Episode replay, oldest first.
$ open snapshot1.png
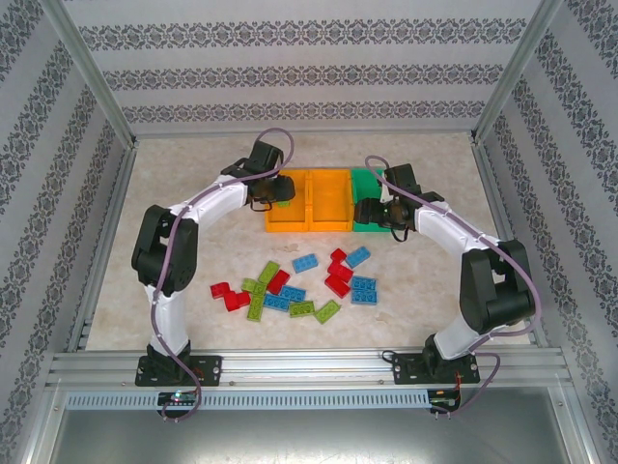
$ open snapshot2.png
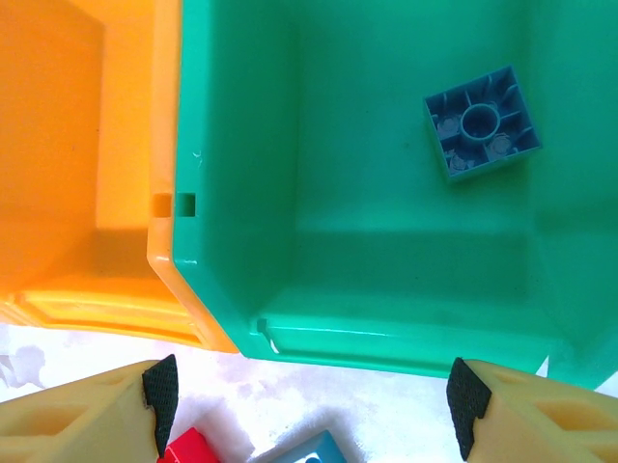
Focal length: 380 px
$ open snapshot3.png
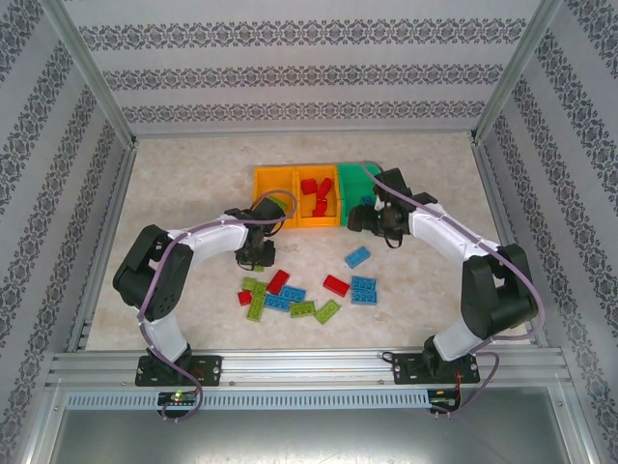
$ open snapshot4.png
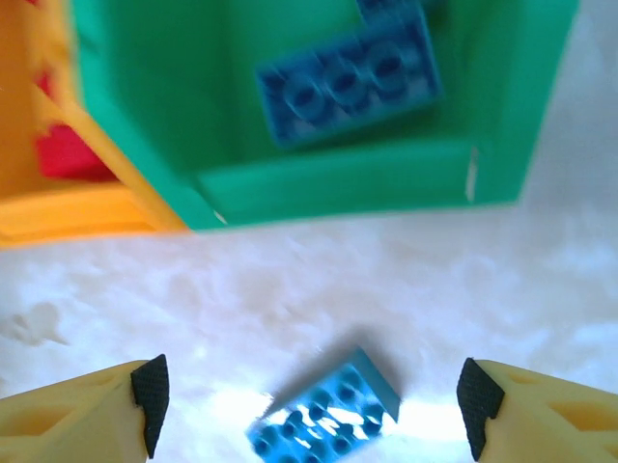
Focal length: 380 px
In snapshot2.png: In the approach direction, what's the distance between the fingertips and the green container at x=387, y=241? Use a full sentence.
Depth-wise, along the approach, the green container at x=387, y=241 lies in front of the fingers by 8.0 cm.

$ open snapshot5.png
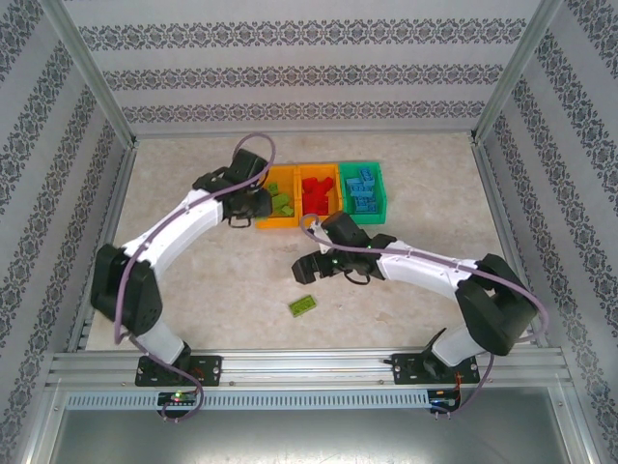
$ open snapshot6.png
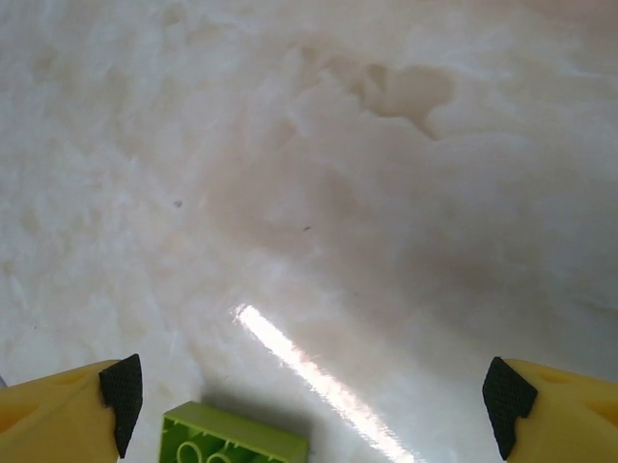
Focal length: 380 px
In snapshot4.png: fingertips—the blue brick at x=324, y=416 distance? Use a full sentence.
The straight-line distance between the gripper tips and the blue brick at x=324, y=416 is 7.6 cm.

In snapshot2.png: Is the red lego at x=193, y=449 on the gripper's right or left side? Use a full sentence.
The side of the gripper that the red lego at x=193, y=449 is on is the left.

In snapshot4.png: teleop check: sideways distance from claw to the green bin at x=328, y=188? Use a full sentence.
To be in line with the green bin at x=328, y=188, the fingertips should slide 0.6 cm right.

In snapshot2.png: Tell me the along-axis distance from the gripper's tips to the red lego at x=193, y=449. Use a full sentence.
Ignoring sideways offset, the red lego at x=193, y=449 is ahead of the fingertips along the approach axis by 5.0 cm.

